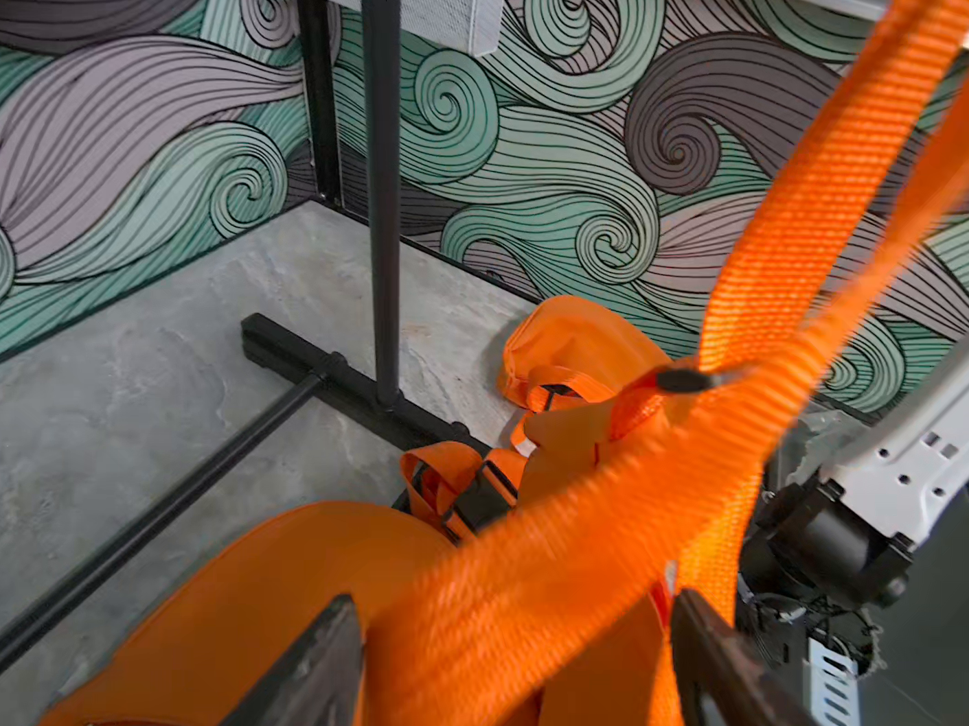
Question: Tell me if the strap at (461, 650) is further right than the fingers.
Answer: no

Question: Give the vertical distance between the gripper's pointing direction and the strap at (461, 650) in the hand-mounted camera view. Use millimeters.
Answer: down 8 millimetres

